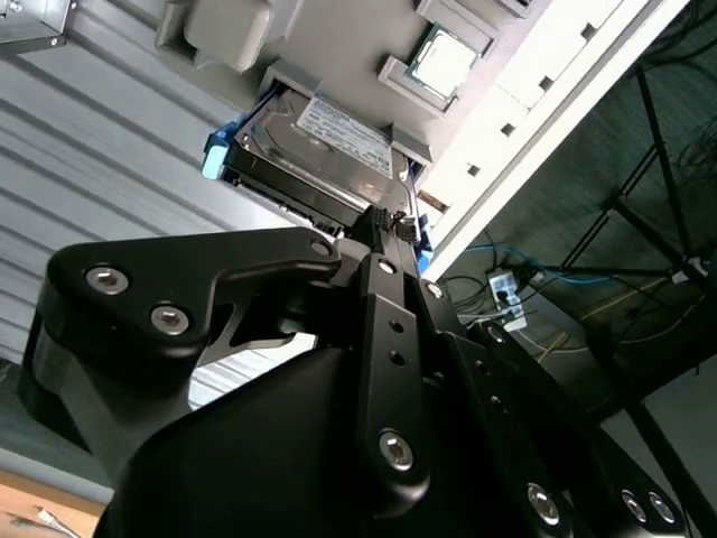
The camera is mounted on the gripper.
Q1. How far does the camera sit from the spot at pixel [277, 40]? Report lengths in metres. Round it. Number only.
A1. 0.31

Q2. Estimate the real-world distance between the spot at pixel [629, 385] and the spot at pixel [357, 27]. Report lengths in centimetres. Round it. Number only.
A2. 130

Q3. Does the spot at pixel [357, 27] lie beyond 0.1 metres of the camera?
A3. yes

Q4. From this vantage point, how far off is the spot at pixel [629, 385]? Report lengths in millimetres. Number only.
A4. 1232

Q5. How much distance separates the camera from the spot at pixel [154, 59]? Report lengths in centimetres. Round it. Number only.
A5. 32

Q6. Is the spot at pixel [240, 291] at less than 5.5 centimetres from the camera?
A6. no

